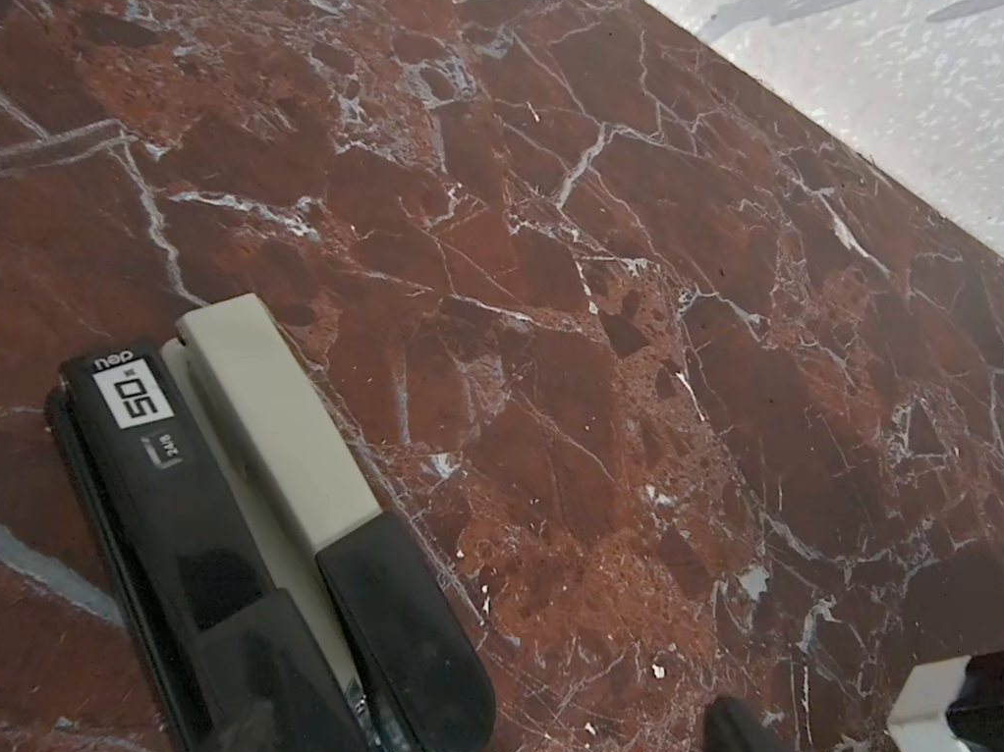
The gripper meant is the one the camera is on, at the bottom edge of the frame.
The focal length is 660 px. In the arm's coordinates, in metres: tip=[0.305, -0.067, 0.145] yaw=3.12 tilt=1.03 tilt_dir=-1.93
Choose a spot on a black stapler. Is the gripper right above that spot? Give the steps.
Black stapler: pixel (278, 590)
Spot straight below the gripper: (319, 737)
Error right in the image ≈ -0.013 m
Error up in the image ≈ 0.031 m
Image right, in the arm's axes = (cos(yaw), sin(yaw)) = (cos(3.12), sin(3.12)) = (-1.000, 0.022)
Image up, in the arm's axes = (-sin(yaw), cos(yaw)) = (-0.022, -1.000)
Move = error right * image right + error up * image up = -0.013 * (-1.000, 0.022) + 0.031 * (-0.022, -1.000) = (0.012, -0.031) m
Goal = tip + move = (0.305, -0.067) + (0.012, -0.031) = (0.317, -0.098) m
Distance to move = sqrt(0.012^2 + (-0.031)^2) = 0.033 m
Lined up (within 0.02 m)? 0.033 >= 0.02, so no
